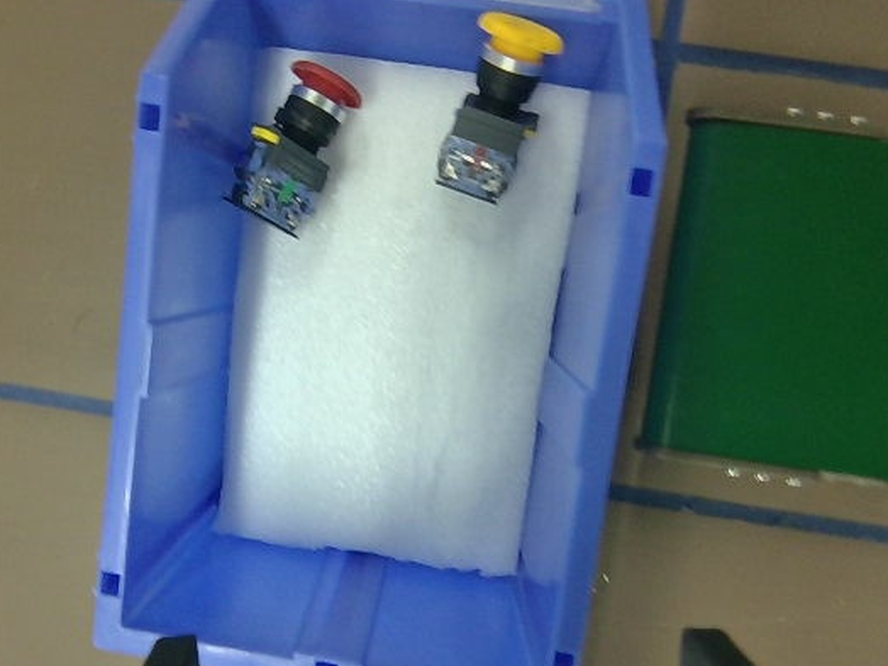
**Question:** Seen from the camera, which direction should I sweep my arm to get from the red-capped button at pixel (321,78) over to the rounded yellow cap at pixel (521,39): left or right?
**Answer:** right

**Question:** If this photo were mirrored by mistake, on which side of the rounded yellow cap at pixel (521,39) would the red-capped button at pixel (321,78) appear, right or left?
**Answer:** right

